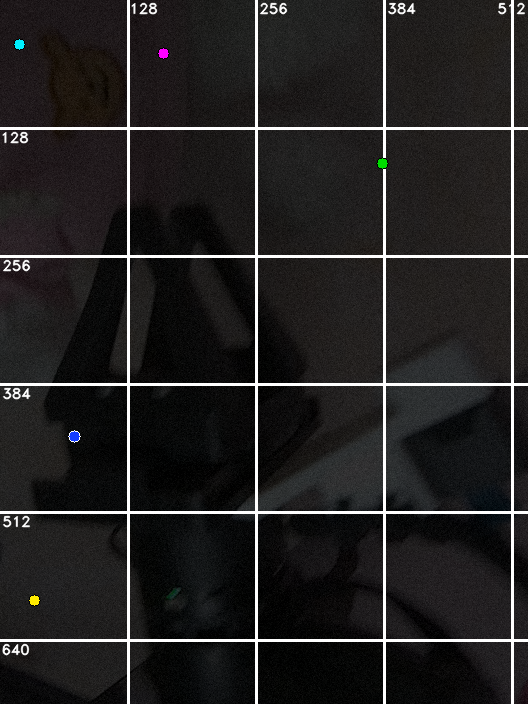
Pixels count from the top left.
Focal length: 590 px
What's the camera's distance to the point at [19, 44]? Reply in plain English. The distance between the camera and the point at [19, 44] comes out to 8.3 in.
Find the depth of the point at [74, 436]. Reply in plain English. The camera is separated from the point at [74, 436] by 8.0 in.
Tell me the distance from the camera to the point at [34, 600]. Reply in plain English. The distance from the camera to the point at [34, 600] is 20.5 in.
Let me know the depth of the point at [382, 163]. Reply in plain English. The distance between the camera and the point at [382, 163] comes out to 17.3 in.
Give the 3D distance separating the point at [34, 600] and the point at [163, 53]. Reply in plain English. The straight-line distance between the point at [34, 600] and the point at [163, 53] is 17.9 in.
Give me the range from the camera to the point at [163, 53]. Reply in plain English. From the lens, the point at [163, 53] is about 9.6 in away.
